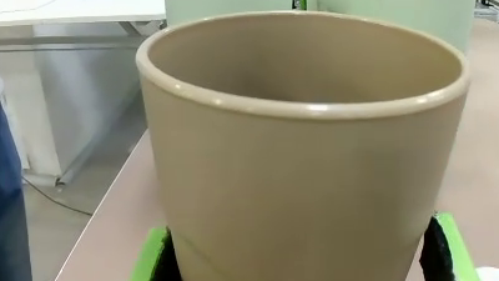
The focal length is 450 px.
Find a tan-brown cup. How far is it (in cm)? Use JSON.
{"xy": [302, 126], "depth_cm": 7.3}
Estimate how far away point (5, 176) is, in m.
0.549
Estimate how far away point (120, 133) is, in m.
2.486
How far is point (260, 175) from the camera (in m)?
0.079
